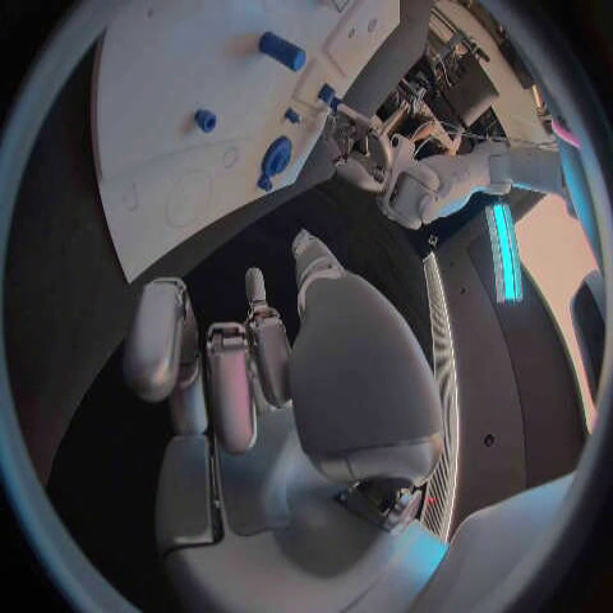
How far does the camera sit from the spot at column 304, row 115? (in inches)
Roughly 8 in.
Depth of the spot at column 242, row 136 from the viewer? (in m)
Roughly 0.15 m.
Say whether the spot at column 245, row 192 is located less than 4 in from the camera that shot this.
No.
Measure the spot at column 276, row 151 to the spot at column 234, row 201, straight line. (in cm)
Roughly 9 cm.
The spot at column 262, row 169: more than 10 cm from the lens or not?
Yes.
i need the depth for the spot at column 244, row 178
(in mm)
Roughly 222 mm.
